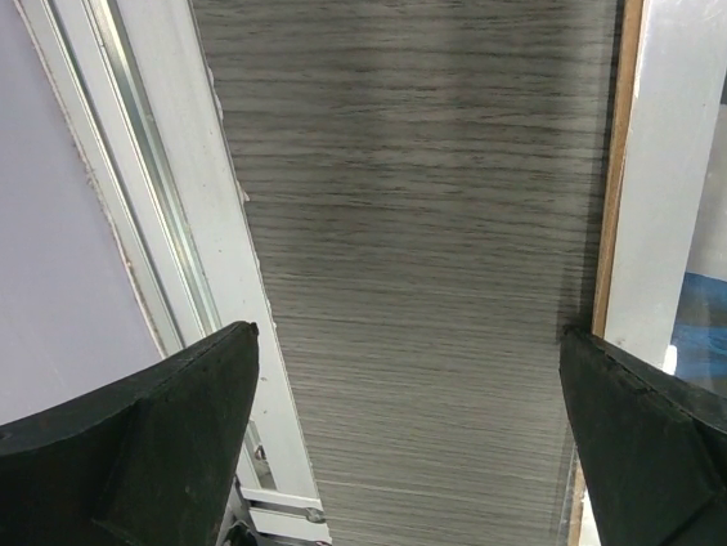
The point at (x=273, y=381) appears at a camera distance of 21.7 cm.
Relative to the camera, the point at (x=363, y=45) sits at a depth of 11.6 cm.
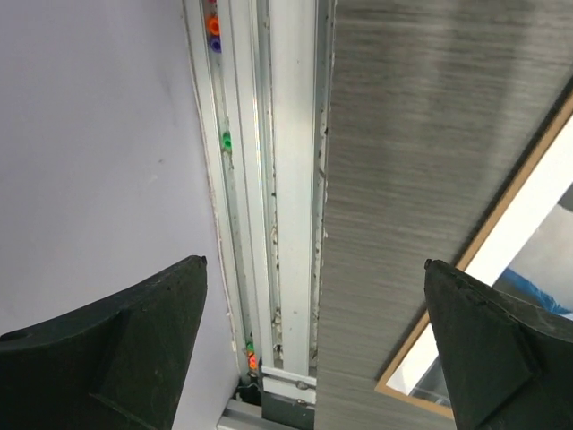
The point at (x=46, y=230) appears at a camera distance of 15.7 cm.
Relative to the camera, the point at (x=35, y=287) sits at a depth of 15.5 cm.
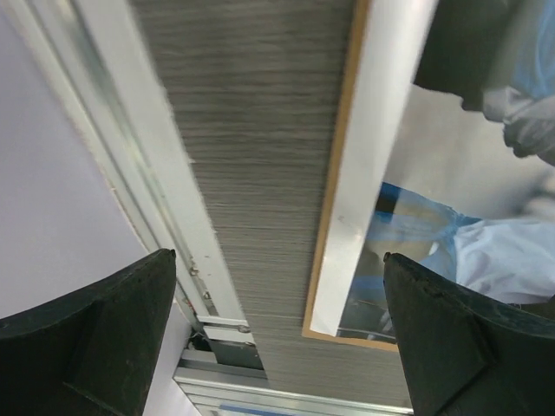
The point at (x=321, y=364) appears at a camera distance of 27.6 cm.
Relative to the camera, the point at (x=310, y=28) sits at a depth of 10.9 cm.
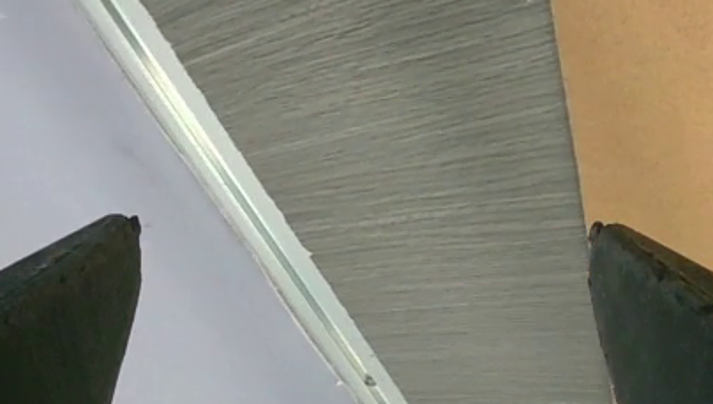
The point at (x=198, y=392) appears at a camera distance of 40.8 cm.
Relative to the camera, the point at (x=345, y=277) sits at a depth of 35.1 cm.
